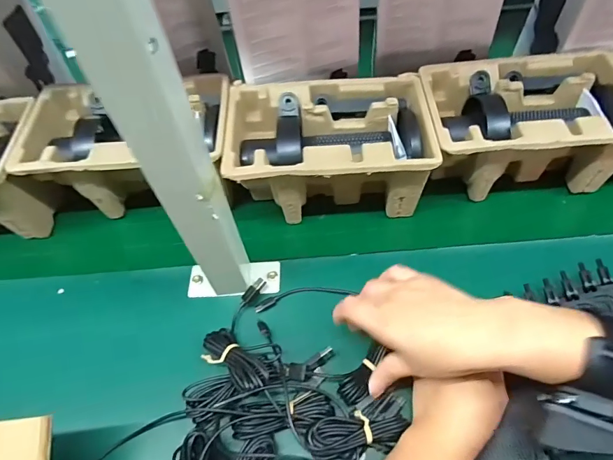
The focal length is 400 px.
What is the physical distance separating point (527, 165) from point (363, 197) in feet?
0.667

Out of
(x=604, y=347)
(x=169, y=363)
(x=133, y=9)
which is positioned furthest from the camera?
(x=169, y=363)

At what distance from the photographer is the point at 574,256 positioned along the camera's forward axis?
1.447 feet

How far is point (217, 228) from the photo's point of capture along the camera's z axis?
0.342 metres

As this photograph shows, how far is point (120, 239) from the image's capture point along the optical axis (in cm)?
52.4

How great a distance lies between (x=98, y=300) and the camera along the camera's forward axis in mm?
472

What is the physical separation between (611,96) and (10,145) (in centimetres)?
66.5

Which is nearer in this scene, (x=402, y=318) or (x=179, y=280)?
(x=402, y=318)

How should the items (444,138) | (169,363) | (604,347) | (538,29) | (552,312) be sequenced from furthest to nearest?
(538,29) → (169,363) → (444,138) → (552,312) → (604,347)

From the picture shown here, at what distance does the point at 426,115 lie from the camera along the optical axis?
0.440 m

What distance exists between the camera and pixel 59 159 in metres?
0.442

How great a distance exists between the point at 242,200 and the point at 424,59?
12.06 inches

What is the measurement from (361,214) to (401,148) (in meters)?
0.105

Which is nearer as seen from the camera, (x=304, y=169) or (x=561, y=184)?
(x=304, y=169)

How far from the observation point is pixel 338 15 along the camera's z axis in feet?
1.548

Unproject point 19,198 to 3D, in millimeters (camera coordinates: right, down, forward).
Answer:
(-315, -34, 459)

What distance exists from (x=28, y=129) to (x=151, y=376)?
0.310 metres

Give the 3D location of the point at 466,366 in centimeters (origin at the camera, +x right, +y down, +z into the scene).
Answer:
(11.5, 9.8, 28.1)

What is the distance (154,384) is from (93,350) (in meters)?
0.078

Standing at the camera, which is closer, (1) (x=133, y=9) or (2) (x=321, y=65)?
(1) (x=133, y=9)

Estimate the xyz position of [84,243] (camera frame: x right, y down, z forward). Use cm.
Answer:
(-28.0, 1.8, 52.5)

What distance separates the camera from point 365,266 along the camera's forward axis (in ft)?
1.553

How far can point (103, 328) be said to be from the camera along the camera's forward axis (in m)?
0.470
